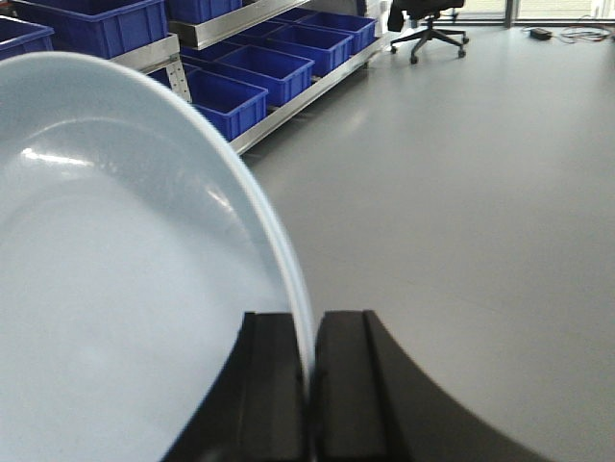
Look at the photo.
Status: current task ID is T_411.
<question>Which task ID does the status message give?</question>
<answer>The task ID is T_411.</answer>
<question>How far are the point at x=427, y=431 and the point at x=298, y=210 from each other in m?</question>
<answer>2.022 metres</answer>
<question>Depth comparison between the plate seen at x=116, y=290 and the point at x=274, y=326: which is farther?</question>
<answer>the plate seen at x=116, y=290</answer>
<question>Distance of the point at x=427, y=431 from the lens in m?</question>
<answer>0.069 metres</answer>
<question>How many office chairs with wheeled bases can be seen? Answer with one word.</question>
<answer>One</answer>
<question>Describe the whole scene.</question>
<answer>A smooth, pale bluish-white dish fills much of the left side, next to dark gripper parts at the bottom. Behind it is a wide, smooth grey floor, with blue bins on metal shelving at the upper left. An office chair on a wheeled base stands near the top of the view.</answer>
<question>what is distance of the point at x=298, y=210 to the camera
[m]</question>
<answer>2.090 metres</answer>
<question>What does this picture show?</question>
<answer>A pale bluish-white, round dish-like object is close to the camera beside dark gripper parts, with a grey floor and blue bins on racks behind.</answer>
